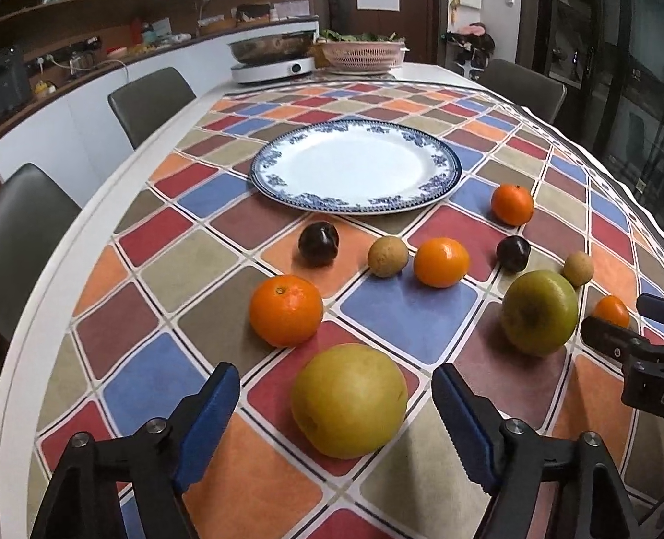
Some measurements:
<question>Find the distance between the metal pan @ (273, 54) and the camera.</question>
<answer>25.0 in</answer>
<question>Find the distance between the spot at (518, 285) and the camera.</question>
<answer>5.4 in</answer>
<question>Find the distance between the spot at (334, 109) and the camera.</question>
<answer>17.7 in</answer>
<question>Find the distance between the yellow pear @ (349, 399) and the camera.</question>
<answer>3.9 in</answer>
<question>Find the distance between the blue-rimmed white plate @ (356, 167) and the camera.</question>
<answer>11.5 in</answer>
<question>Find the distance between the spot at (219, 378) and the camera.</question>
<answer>3.8 in</answer>
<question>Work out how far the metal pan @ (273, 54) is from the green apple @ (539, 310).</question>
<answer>32.9 in</answer>
